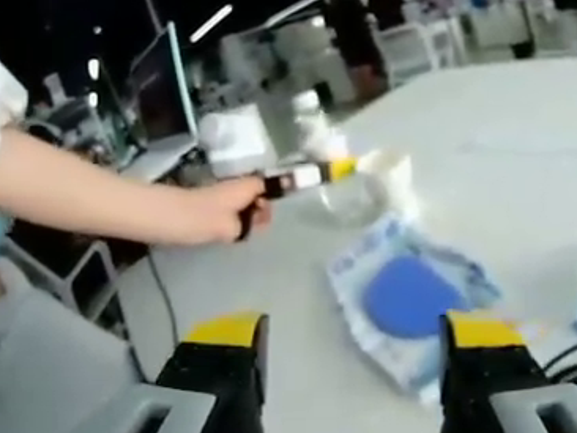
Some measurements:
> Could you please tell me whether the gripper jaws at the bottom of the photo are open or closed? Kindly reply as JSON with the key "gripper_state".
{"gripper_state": "open"}
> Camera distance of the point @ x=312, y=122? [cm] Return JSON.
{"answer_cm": 42}
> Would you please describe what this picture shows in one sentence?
A slightly blurry view past a gripper's yellow-tipped jaws shows a pale table with a blue and white pack and other items on it, while a person's arm reaches in from the left holding a dark object with a yellow tip.
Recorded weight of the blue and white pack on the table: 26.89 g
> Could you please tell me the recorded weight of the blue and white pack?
The recorded weight of the blue and white pack is 26.89 g.
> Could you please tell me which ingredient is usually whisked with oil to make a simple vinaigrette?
Vinegar
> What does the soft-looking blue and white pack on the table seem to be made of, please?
Flexible plastic film
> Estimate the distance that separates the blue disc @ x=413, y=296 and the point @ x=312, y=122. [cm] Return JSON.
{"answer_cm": 26}
